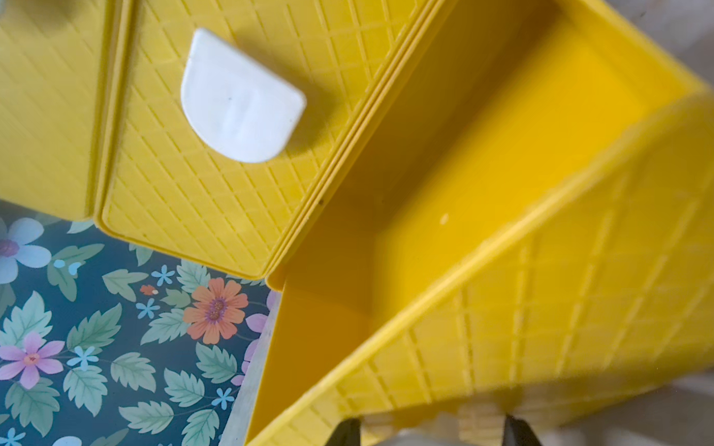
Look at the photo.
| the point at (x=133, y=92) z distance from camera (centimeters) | 13.8 |
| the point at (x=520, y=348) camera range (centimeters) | 6.4 |
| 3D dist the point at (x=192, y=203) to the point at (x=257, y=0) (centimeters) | 8.6 |
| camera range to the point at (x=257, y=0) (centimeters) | 11.4 |
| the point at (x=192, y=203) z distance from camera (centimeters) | 16.8 |
